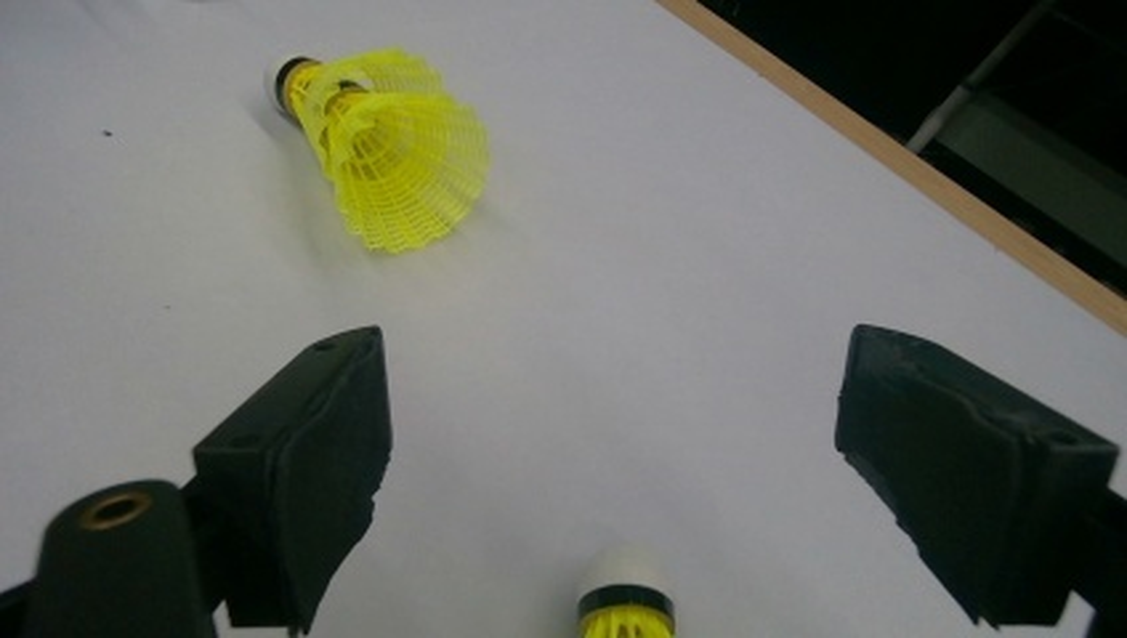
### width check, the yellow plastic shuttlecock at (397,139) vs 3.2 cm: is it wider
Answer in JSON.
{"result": true}

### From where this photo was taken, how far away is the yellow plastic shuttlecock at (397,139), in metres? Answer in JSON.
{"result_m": 0.243}

